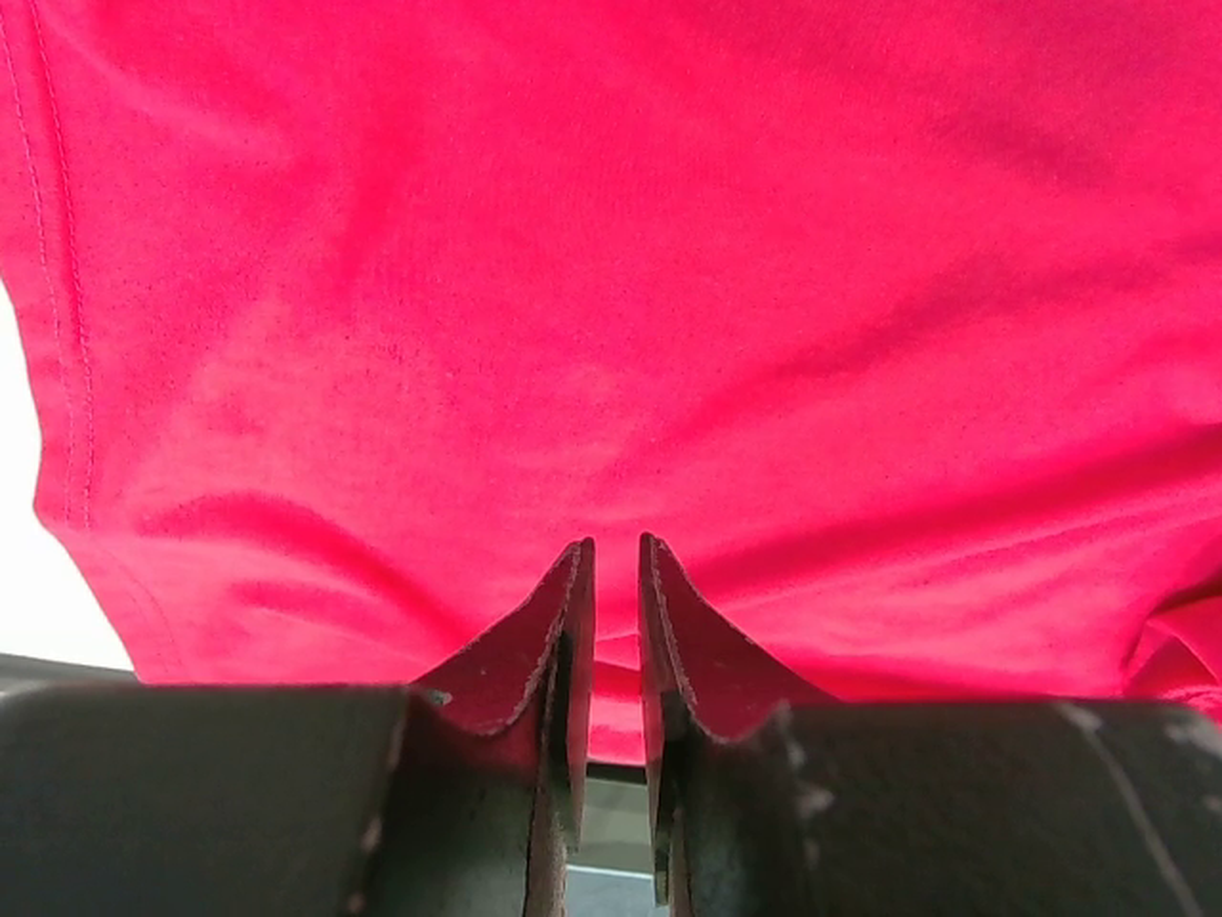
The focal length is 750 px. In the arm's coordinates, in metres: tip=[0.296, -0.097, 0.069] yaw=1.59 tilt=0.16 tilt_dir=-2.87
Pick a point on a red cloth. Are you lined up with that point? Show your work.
Red cloth: pixel (405, 297)
Where the gripper would land: (624, 380)
Error right in the image ≈ -0.053 m
Error up in the image ≈ 0.024 m
Image right, in the arm's axes = (cos(yaw), sin(yaw)) = (cos(1.59), sin(1.59)) = (-0.019, 1.000)
Image up, in the arm's axes = (-sin(yaw), cos(yaw)) = (-1.000, -0.019)
Move = error right × image right + error up × image up = -0.053 × (-0.019, 1.000) + 0.024 × (-1.000, -0.019) = (-0.023, -0.053) m
New position = tip + move = (0.296, -0.097) + (-0.023, -0.053) = (0.273, -0.150) m
Length of the move = √((-0.023)² + (-0.053)²) = 0.058 m
Lined up (within 0.02 m)? 0.058 ≥ 0.02, so no
